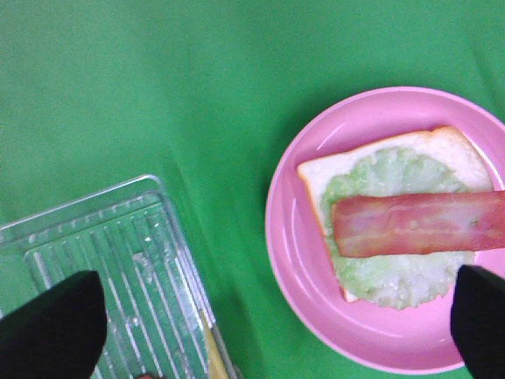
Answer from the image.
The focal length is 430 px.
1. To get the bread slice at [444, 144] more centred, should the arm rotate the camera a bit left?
no
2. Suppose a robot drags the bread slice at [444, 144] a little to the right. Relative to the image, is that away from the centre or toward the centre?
away from the centre
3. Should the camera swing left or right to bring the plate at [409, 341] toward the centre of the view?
right
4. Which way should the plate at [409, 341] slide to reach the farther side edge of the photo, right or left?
left
